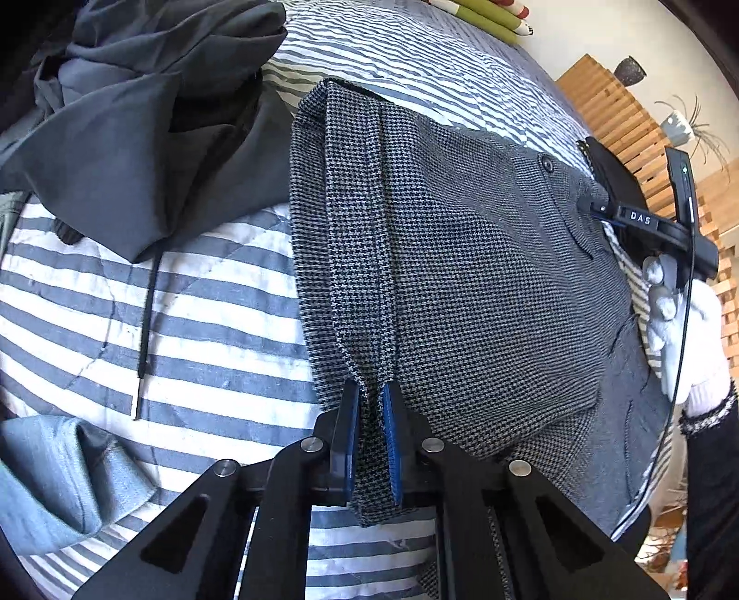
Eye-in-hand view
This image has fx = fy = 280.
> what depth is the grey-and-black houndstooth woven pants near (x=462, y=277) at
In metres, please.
0.136
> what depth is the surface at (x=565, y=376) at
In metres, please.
0.143
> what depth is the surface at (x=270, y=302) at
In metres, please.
0.130
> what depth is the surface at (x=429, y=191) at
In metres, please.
0.131
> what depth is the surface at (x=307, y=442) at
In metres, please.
0.074
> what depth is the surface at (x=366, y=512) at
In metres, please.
0.100
